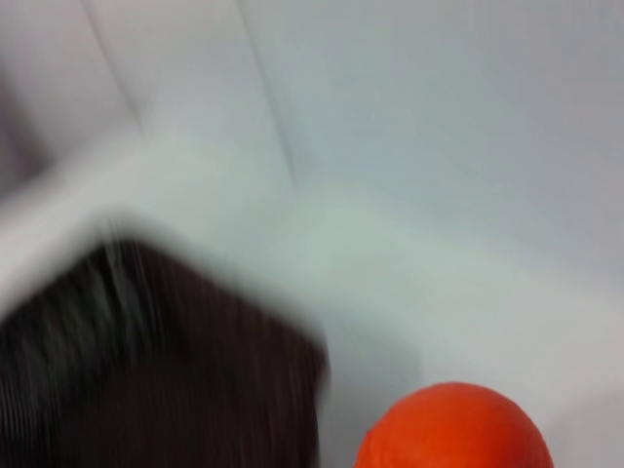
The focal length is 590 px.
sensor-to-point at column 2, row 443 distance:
480 millimetres.
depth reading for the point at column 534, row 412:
426 millimetres.
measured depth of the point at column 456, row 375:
467 millimetres.
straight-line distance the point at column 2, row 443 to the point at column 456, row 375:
369 millimetres.
